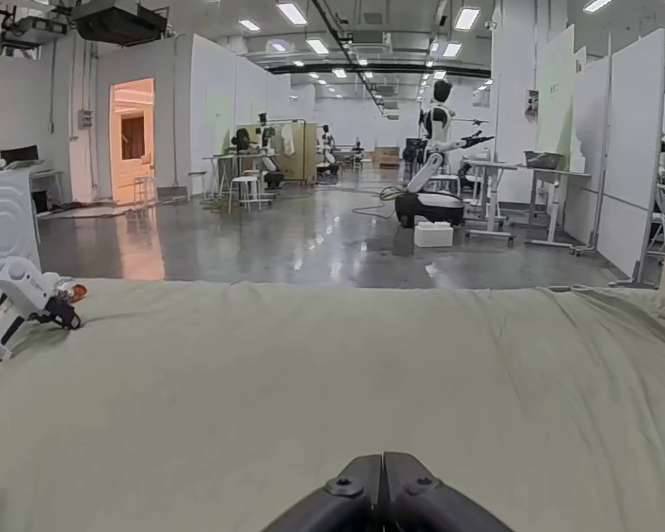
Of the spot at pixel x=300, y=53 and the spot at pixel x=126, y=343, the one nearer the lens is the spot at pixel x=126, y=343.
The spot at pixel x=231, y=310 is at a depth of 0.83 meters.
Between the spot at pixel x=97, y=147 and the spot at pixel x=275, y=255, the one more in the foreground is the spot at pixel x=275, y=255.
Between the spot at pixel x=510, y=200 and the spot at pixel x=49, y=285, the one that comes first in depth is the spot at pixel x=49, y=285.
